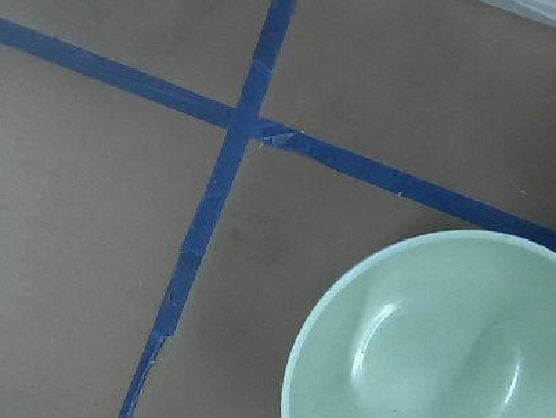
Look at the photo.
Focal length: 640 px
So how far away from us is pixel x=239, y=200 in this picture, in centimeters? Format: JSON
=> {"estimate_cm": 28.7}
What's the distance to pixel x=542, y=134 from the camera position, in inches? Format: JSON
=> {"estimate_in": 11.3}
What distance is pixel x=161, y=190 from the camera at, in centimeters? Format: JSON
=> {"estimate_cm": 28.6}
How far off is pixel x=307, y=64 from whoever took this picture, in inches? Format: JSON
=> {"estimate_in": 11.1}
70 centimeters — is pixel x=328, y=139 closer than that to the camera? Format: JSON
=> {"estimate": true}
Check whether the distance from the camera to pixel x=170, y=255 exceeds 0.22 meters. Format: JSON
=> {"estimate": true}
